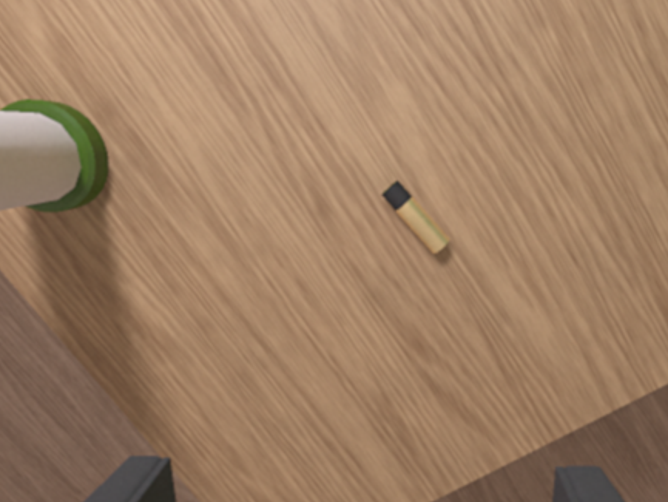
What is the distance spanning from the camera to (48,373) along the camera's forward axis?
1.475 meters

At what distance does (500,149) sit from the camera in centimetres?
34.3

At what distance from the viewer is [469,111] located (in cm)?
34.1

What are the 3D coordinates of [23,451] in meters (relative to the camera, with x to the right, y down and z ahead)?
(-0.959, 0.629, 1.569)

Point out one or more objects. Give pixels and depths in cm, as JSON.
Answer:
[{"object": "battery", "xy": [415, 217], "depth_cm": 35.1}]

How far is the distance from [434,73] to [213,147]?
0.189m

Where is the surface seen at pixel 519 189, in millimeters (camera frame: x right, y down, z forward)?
(152, -51, 349)

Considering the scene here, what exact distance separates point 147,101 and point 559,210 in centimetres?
34.8

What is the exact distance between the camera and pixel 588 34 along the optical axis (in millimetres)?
311

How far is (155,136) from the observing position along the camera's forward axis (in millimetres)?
391

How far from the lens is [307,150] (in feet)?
1.219

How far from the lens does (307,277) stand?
400 mm

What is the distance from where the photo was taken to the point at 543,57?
0.321 metres
